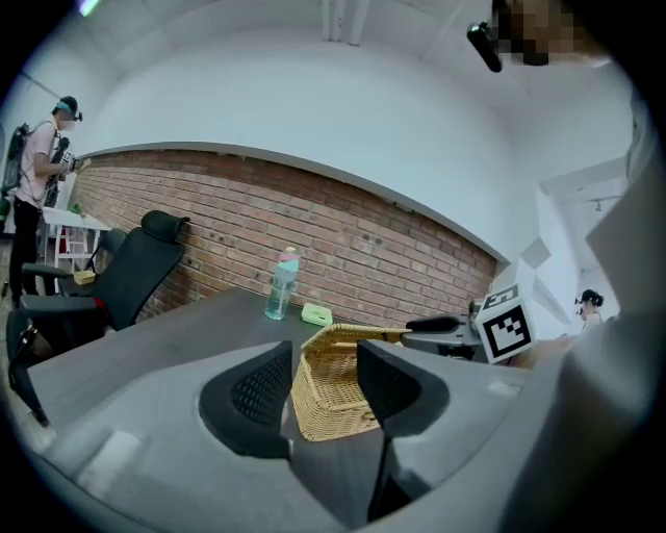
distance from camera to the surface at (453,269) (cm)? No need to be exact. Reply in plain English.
Around 87 cm.
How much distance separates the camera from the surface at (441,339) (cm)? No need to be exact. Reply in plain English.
18 cm or so.
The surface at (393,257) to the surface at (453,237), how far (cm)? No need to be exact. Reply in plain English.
I get 47 cm.
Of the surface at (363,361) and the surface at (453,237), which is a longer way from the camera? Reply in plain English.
The surface at (453,237) is more distant.
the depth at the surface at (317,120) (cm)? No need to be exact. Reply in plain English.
The camera is 62 cm from the surface at (317,120).
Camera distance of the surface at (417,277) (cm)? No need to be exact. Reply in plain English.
84 cm, roughly.
